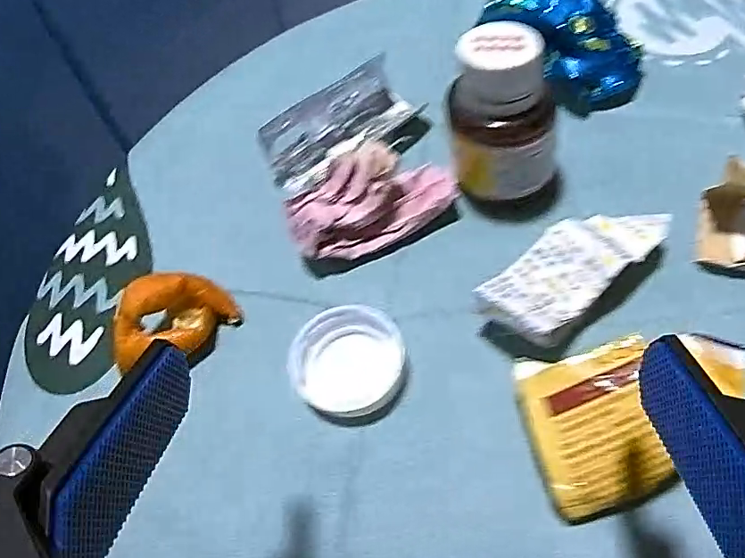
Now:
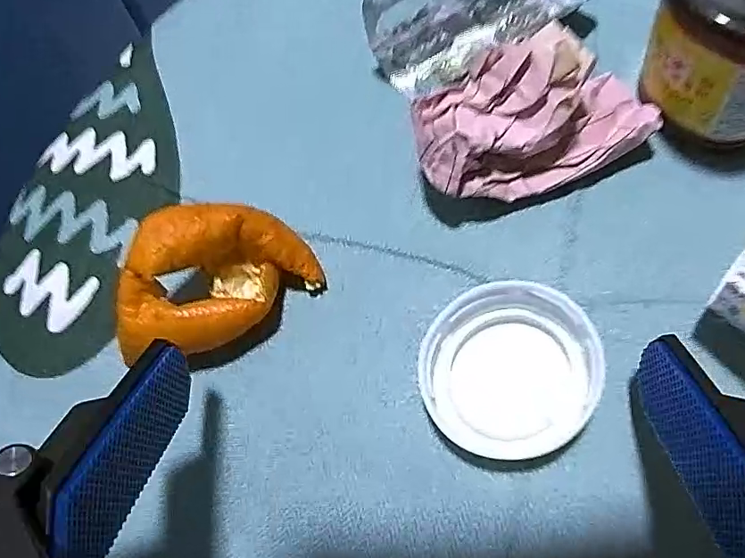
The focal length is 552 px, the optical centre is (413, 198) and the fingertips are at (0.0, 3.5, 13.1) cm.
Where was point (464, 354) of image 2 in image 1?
[324, 354]
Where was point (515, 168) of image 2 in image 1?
[356, 237]
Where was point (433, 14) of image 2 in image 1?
[312, 136]
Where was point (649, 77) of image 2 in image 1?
[453, 162]
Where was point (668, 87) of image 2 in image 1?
[460, 169]
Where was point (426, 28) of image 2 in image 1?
[307, 146]
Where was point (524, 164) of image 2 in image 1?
[361, 234]
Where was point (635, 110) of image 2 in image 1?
[443, 187]
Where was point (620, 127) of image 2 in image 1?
[431, 200]
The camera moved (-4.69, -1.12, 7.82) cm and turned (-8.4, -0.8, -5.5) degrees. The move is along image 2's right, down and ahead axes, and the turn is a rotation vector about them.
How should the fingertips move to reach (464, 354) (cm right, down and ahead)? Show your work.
Same point in image 1: (324, 354)
Lens distortion: small
Without the rotation = (324, 354) rotated by (8.4, 0.8, 5.5) degrees = (324, 261)
Shift in x = 324 - 464 = -140 px
Pixels from centre = 324 - 413 = -89 px
Depth = (focal length · move right - pixels from centre · move ahead) / shift = (552 · (-4.69) - (-89) · 7.82) / (-140) = (-2588.88 - (-695.98)) / (-140) = -1892.9 / (-140) = 13.5 cm
Right of the camera = (x - centre x) · depth / focal length = (464 - 413) · 13.5 / 552 = 1.2 cm
Down from the camera = (y - centre y) · depth / focal length = (354 - 198) · 13.5 / 552 = 3.8 cm
Offset = (right, down, depth) - fingertips = (1.2, 3.8, 13.5) - (0.0, 3.5, 13.1) = (1.2, 0.3, 0.4) cm
Between the fingers? yes
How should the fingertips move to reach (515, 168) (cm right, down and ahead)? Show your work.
Same point in image 1: (356, 237)
Lens distortion: small
Without the rotation = (356, 237) rotated by (8.4, 0.8, 5.5) degrees = (364, 151)
Shift in x = 364 - 515 = -151 px
Pixels from centre = 364 - 413 = -49 px
Depth = (focal length · move right - pixels from centre · move ahead) / shift = (552 · (-4.69) - (-49) · 7.82) / (-151) = (-2588.88 - (-383.18)) / (-151) = -2205.7 / (-151) = 14.6 cm
Right of the camera = (x - centre x) · depth / focal length = (515 - 413) · 14.6 / 552 = 2.7 cm
Down from the camera = (y - centre y) · depth / focal length = (168 - 198) · 14.6 / 552 = -0.8 cm
Offset = (right, down, depth) - fingertips = (2.7, -0.8, 14.6) - (0.0, 3.5, 13.1) = (2.7, -4.3, 1.5) cm
Between the fingers? no
